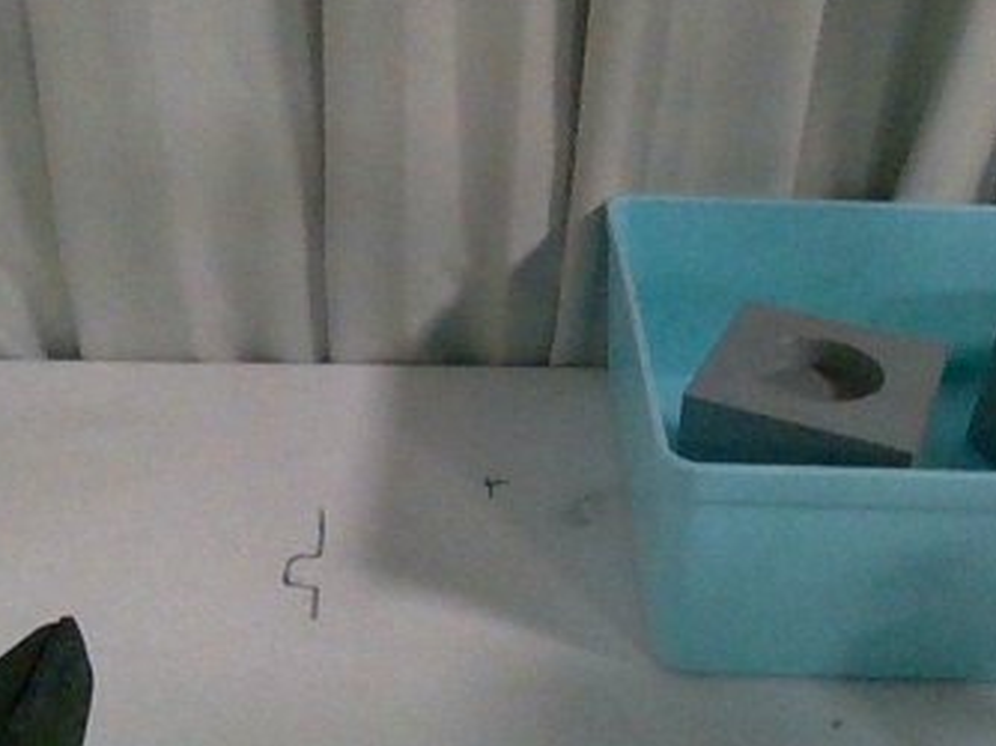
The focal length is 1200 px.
<question>Where does the box at pixel (949, 568) sit laterally compared with the fingertips?</question>
<answer>Measured sideways from the fingers, the position of the box at pixel (949, 568) is 17.4 centimetres to the right.</answer>
<question>How far ahead of the fingertips is the box at pixel (949, 568), measured along the gripper's pointing direction?</question>
<answer>Looking down the gripper's axis, the fingertips are behind the box at pixel (949, 568) by 25.6 centimetres.</answer>
